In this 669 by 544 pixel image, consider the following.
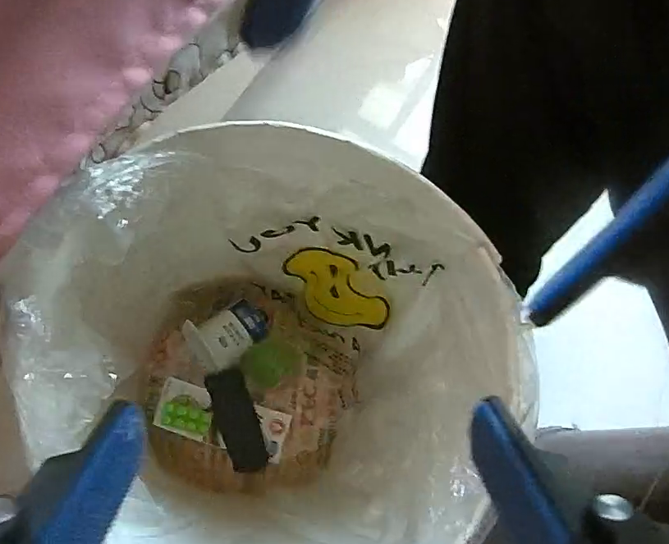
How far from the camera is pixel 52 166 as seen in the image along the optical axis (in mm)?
105

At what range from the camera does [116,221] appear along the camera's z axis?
0.642 ft

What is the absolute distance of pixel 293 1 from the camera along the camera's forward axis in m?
0.098

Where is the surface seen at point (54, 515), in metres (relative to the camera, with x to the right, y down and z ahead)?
(-0.048, 0.042, 0.069)

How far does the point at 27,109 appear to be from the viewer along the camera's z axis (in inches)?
3.42

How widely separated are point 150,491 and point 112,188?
203 millimetres

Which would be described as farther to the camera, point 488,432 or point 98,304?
point 98,304

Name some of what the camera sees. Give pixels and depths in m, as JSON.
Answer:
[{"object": "black foam cylinder", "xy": [236, 413], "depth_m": 0.418}, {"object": "white bin", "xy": [327, 144], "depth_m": 0.246}, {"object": "green block", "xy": [269, 363], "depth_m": 0.444}, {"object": "small white bottle", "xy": [231, 326], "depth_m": 0.437}, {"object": "pale tiled floor", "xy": [387, 19], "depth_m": 0.730}]

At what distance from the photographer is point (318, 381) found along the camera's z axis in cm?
45.6

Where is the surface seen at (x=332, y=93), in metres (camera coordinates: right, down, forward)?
(-0.002, -0.248, 0.666)

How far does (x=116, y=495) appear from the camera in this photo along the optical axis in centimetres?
9.4

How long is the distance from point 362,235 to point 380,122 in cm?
41.4

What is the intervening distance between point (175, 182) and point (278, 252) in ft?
0.457

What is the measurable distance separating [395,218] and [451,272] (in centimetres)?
4.3

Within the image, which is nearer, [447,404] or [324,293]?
[447,404]

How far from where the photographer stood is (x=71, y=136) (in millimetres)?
106

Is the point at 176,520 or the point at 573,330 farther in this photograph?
the point at 573,330

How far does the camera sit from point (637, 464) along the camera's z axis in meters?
0.312
